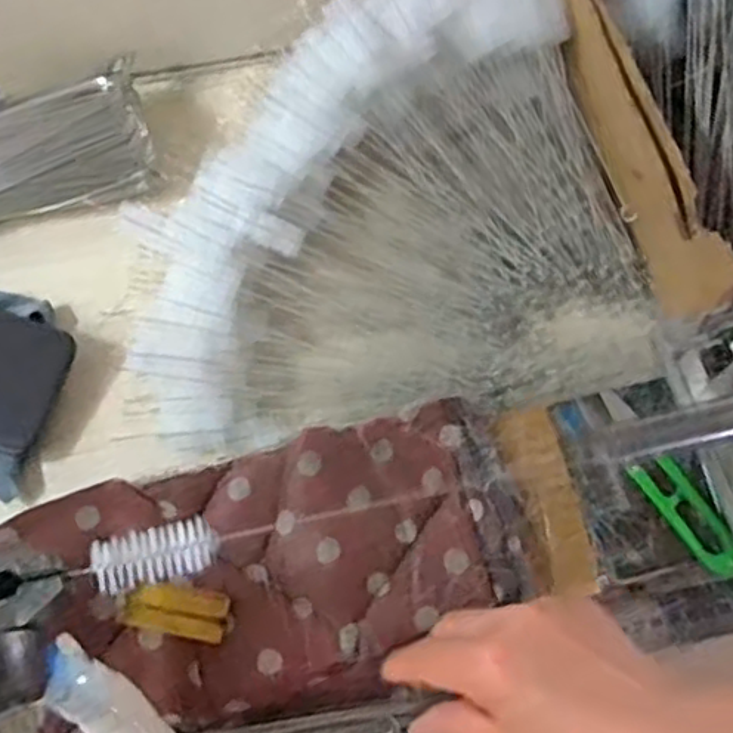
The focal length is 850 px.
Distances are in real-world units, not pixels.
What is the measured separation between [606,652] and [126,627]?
8.51 inches

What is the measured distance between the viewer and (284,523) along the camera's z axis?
1.376 ft

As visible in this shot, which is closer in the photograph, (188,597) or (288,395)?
(188,597)

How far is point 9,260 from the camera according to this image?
0.552 m

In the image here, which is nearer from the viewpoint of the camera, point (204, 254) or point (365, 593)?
point (365, 593)

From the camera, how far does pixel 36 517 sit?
0.398 meters

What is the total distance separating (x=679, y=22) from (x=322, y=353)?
12.51 inches

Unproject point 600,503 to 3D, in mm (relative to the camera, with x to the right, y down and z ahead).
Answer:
(122, 72, 456)

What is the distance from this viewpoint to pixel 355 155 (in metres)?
0.538

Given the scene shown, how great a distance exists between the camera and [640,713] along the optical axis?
0.344 m

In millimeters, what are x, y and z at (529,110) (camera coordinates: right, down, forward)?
(103, -162, 547)

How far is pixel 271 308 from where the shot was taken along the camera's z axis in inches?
20.08

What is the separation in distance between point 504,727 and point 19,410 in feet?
1.030

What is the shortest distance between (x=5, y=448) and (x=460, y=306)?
0.284 m

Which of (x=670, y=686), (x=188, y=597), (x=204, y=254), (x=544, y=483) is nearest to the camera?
(x=670, y=686)

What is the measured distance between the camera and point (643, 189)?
0.528 metres

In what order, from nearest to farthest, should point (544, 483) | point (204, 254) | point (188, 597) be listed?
point (188, 597), point (544, 483), point (204, 254)

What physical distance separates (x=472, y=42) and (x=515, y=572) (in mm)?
329

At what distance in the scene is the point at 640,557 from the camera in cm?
44.4

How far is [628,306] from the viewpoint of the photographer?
1.822ft

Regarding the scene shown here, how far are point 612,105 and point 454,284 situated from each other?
0.149 meters

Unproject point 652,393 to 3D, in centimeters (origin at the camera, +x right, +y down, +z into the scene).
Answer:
(15.7, 1.5, 48.0)

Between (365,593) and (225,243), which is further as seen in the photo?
(225,243)
